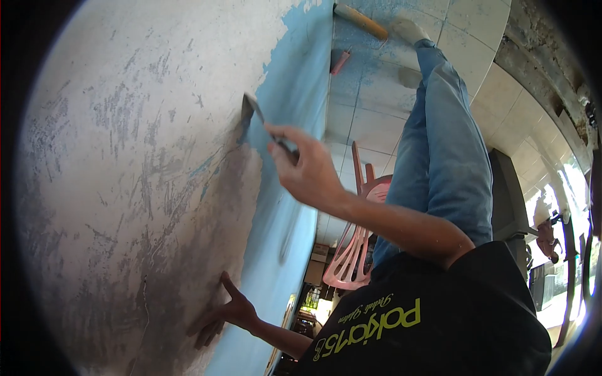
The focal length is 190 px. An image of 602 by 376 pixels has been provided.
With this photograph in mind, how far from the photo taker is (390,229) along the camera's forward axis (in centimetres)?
23.3

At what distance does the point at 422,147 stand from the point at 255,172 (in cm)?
46.9

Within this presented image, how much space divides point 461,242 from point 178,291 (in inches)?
15.84

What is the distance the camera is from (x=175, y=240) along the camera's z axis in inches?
7.14

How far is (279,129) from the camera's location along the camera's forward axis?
24.0cm

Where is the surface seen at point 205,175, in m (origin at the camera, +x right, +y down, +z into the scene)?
(-0.135, -0.021, 0.220)

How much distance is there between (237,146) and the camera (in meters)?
0.280

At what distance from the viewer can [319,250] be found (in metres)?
3.341

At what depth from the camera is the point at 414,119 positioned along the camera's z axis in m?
0.606

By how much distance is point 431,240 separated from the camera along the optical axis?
8.70 inches

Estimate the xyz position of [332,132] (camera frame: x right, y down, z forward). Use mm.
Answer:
(130, -375, 1176)

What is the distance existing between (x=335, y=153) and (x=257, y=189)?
99.8cm

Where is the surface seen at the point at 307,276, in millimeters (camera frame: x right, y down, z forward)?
(-67, 1524, 3253)

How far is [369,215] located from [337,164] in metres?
1.227

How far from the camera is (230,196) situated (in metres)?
0.296

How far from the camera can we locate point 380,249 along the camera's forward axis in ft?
1.390
